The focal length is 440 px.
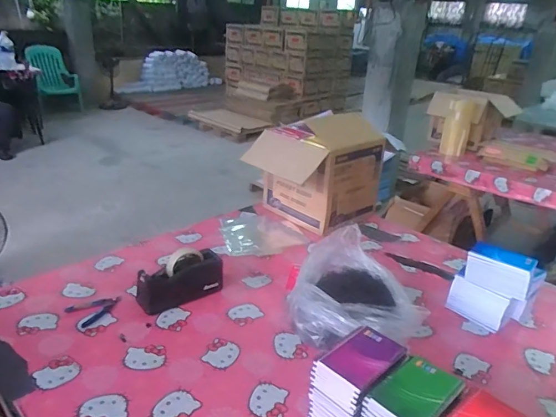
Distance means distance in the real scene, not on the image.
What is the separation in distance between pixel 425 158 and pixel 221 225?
5.061 feet

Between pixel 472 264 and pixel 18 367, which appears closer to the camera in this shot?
pixel 18 367

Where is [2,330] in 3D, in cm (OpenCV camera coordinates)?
(-60.3, 26.6, 96.5)

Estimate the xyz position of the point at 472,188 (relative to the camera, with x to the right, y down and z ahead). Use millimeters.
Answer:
(1076, -112, 2436)

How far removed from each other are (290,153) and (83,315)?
0.857 metres

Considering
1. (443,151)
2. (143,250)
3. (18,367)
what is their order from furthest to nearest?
1. (443,151)
2. (143,250)
3. (18,367)

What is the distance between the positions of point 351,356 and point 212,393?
0.303 meters

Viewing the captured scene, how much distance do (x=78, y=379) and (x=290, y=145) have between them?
99.5 cm

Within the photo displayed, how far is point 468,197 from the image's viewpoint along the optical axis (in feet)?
8.391

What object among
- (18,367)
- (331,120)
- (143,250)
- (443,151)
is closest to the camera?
(18,367)

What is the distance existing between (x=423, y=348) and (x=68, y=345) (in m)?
0.782

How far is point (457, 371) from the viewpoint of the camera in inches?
36.68

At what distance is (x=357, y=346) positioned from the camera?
0.731m

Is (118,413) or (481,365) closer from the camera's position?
(118,413)

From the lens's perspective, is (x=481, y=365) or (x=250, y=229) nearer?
(x=481, y=365)

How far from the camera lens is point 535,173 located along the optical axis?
7.833 ft

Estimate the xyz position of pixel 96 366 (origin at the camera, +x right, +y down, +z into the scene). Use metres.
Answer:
(-0.370, 0.323, 0.900)

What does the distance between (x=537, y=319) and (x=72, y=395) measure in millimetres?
1070

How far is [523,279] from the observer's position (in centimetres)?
98.8

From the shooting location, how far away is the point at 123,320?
1026mm

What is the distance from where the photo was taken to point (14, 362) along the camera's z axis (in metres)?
0.888

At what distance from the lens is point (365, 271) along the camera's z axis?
3.426 feet

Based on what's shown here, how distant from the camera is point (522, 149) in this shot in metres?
2.343
